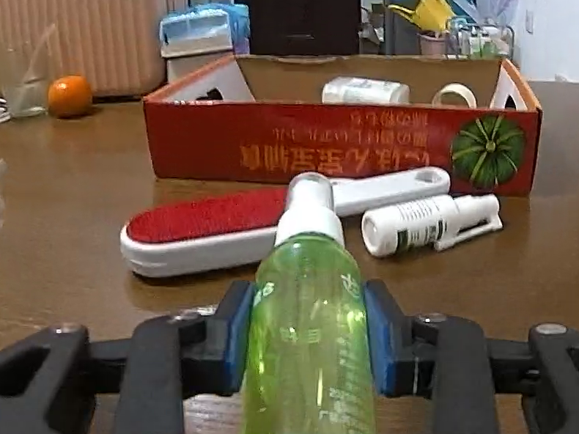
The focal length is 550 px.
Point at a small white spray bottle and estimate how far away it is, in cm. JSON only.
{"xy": [428, 218], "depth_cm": 33.2}
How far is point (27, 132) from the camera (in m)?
0.647
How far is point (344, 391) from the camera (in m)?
0.103
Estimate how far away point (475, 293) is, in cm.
29.1
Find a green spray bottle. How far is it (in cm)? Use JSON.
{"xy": [311, 325], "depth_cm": 11.6}
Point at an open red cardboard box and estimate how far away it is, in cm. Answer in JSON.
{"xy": [344, 149], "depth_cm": 42.4}
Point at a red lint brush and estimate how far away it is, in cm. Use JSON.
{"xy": [226, 226], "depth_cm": 32.3}
